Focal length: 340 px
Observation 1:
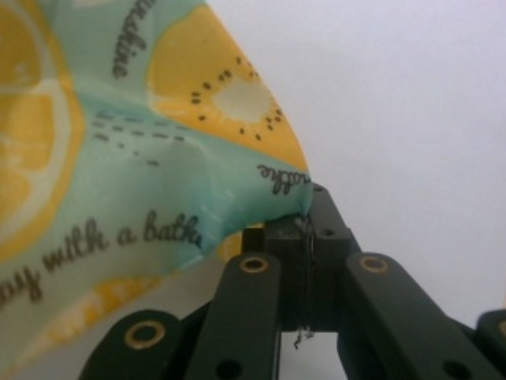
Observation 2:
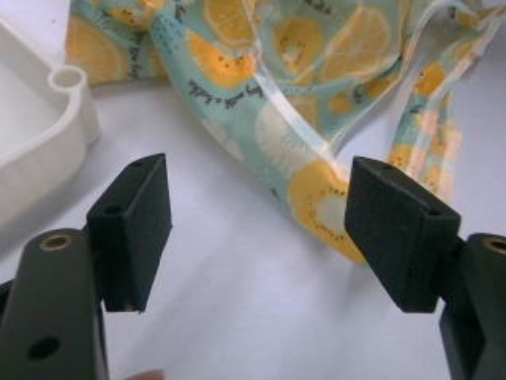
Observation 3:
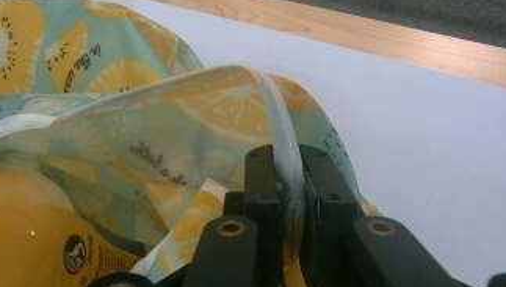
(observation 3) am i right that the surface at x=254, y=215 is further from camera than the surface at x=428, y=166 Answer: No
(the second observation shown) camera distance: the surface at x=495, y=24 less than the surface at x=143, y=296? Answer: No
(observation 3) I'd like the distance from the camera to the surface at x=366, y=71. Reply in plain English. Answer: The estimated depth of the surface at x=366, y=71 from the camera is 26.8 centimetres.
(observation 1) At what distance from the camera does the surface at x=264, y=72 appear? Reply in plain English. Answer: The estimated depth of the surface at x=264, y=72 from the camera is 18.9 centimetres.
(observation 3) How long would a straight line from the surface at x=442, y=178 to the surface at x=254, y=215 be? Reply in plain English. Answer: The segment joining the surface at x=442, y=178 and the surface at x=254, y=215 has a length of 18.3 centimetres.
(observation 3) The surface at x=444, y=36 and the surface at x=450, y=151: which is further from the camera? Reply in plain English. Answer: Depth comparison of the surface at x=444, y=36 and the surface at x=450, y=151: the farther is the surface at x=444, y=36.
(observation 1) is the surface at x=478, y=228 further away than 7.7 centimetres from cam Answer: Yes
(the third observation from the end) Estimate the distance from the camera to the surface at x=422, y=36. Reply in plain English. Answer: The surface at x=422, y=36 sits 19.3 centimetres from the camera.
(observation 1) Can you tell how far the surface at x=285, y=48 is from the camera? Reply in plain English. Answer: The picture puts the surface at x=285, y=48 at a depth of 19.4 centimetres.
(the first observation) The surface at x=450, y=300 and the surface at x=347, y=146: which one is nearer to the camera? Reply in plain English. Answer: Of the surface at x=450, y=300 and the surface at x=347, y=146, the lower depth value goes to the surface at x=450, y=300.
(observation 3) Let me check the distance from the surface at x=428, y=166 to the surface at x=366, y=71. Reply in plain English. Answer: The Euclidean distance from the surface at x=428, y=166 to the surface at x=366, y=71 measures 9.0 centimetres.
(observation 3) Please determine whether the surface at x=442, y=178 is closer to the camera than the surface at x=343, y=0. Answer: Yes
